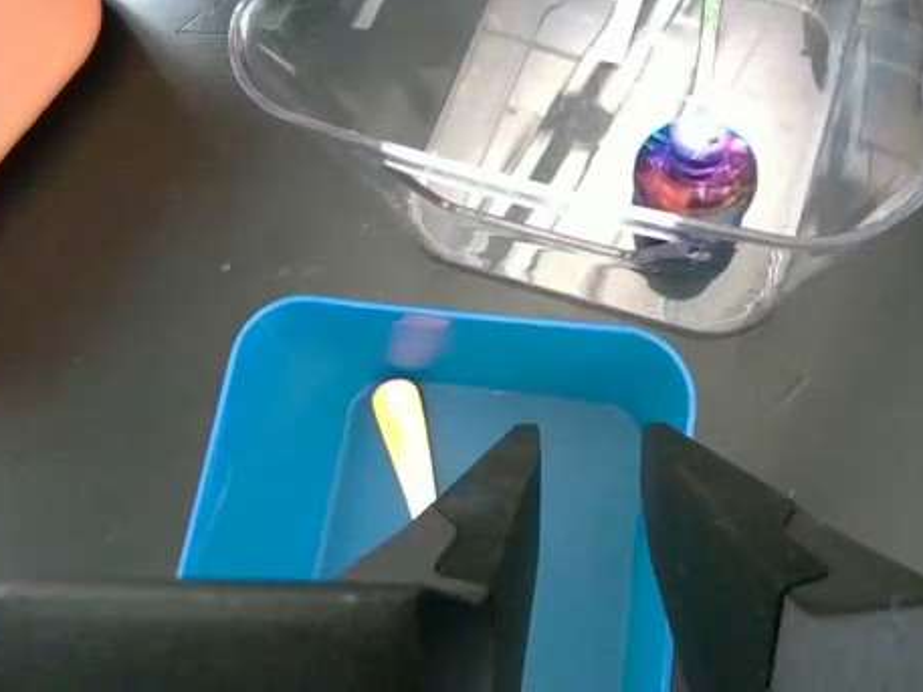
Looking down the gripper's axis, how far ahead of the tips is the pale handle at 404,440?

The pale handle at 404,440 is 113 mm ahead.

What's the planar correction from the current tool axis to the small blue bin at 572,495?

Go 6 mm to the right and 77 mm down.

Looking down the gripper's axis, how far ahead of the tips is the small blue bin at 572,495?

The small blue bin at 572,495 is 101 mm ahead.

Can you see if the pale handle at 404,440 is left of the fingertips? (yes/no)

yes

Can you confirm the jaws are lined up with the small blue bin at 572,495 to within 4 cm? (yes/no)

no

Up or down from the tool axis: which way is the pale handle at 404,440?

For pointing at the pale handle at 404,440, the required vertical shift in gripper coordinates is down.

